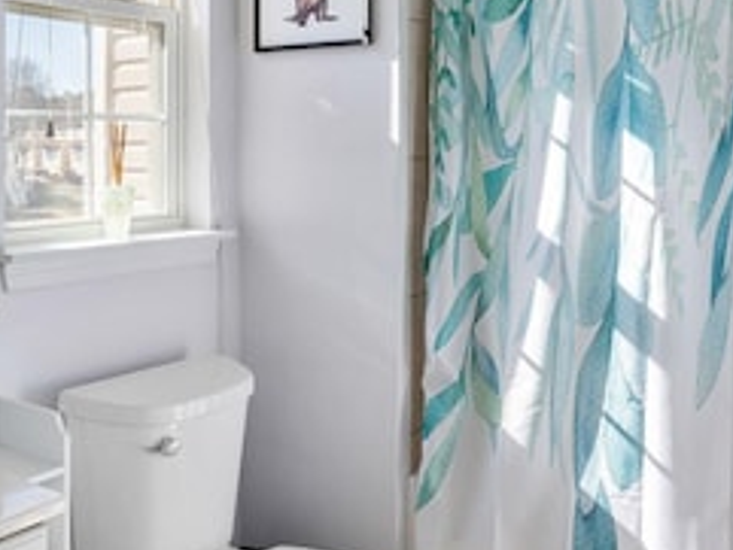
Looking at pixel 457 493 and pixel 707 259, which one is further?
pixel 457 493

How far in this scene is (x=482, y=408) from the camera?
201 cm

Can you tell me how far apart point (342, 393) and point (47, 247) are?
2.43 feet

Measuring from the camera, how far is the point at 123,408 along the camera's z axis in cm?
167

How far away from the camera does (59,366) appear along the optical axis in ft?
5.77

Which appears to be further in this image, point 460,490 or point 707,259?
point 460,490

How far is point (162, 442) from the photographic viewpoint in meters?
1.69

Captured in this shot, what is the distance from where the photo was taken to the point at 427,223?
2.03m

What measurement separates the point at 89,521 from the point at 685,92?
138 centimetres

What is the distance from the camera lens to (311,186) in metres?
2.06

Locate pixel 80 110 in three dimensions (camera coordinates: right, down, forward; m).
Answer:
(-0.62, -0.35, 1.86)

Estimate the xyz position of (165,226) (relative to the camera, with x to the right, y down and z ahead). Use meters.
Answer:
(-0.48, -0.12, 2.08)

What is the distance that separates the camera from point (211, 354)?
7.01 feet

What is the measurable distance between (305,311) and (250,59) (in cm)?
61

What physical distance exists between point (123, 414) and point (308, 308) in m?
0.56

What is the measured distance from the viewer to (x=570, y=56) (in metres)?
1.81

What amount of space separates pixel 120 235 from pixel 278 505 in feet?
2.51

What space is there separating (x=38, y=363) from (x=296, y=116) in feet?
2.60

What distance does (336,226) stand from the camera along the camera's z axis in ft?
6.69

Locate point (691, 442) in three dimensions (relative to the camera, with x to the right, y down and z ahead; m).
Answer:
(0.59, 0.30, 1.78)
